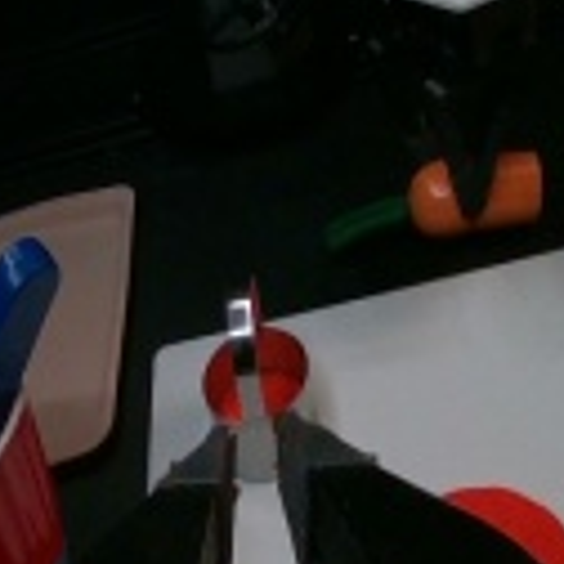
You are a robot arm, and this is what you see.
- What's the camera's distance to the carrot located at (517, 190)?
- Approximately 411 millimetres.
- What's the camera's distance to pixel (534, 217)?
- Approximately 421 millimetres.
- What's the camera's distance to pixel (481, 123)?
- Approximately 379 millimetres.
